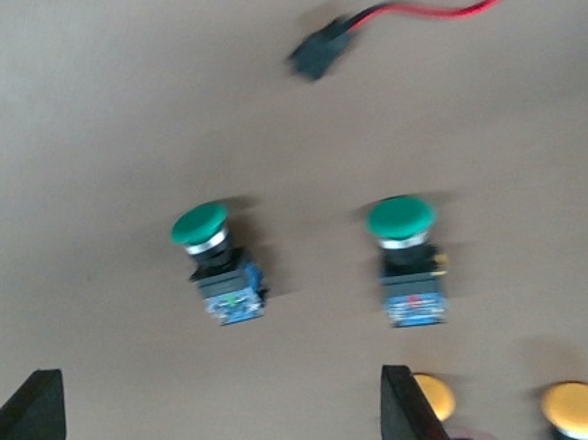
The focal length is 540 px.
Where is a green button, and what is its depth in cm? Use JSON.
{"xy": [202, 222], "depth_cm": 34.2}
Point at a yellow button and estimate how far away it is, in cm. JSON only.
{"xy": [581, 412], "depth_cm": 34.5}
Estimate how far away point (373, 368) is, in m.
0.392
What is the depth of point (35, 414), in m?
0.130
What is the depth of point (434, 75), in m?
0.303
